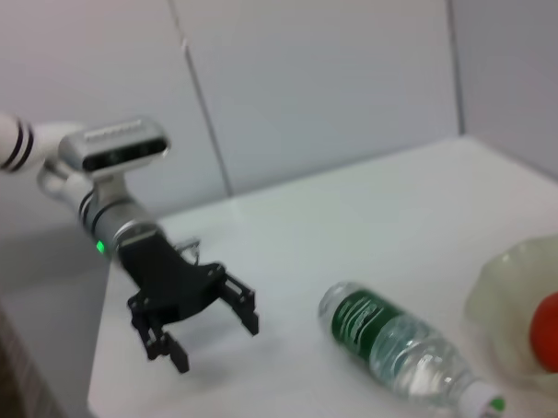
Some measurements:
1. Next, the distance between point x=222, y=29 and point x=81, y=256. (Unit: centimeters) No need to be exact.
42 cm
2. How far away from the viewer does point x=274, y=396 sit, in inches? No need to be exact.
19 in
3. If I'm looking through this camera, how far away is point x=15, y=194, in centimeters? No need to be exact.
85 cm
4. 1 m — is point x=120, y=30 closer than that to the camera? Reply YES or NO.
YES
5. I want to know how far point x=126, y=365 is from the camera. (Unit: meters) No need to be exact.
0.58 m
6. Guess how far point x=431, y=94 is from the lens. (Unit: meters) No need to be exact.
0.91 m
